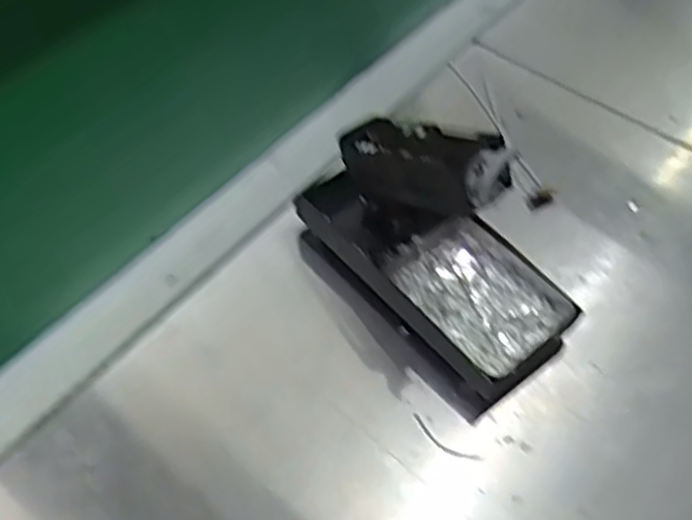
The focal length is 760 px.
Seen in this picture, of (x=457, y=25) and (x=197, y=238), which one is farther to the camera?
(x=457, y=25)

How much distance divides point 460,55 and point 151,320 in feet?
1.069

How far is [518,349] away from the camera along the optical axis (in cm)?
41.9

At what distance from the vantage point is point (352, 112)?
0.511 meters

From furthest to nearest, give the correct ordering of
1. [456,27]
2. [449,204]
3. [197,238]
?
1. [456,27]
2. [197,238]
3. [449,204]

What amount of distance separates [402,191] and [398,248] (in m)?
0.063

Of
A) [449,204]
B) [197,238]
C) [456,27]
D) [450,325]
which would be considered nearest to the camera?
[449,204]

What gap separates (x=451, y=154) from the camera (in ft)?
1.226

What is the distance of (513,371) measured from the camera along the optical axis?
0.399 metres

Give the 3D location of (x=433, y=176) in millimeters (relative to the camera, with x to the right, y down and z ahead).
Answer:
(43, -42, 380)

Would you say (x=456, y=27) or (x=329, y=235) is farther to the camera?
(x=456, y=27)

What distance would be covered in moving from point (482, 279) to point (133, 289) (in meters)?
0.201

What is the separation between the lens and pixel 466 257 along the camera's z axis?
1.483ft

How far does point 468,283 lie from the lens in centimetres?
44.2

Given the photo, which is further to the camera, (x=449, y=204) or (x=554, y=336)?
(x=554, y=336)

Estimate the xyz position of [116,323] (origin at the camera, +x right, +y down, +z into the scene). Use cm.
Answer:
(-12.9, 3.5, 42.6)

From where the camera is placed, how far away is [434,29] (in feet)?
1.895

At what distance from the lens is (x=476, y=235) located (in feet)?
1.505

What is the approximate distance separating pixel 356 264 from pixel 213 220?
0.100 meters

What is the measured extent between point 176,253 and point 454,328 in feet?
0.560

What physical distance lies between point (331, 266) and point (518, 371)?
134mm

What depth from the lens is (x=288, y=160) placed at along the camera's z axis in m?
0.504

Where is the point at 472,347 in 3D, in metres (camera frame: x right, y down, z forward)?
(0.069, 0.048, 0.417)
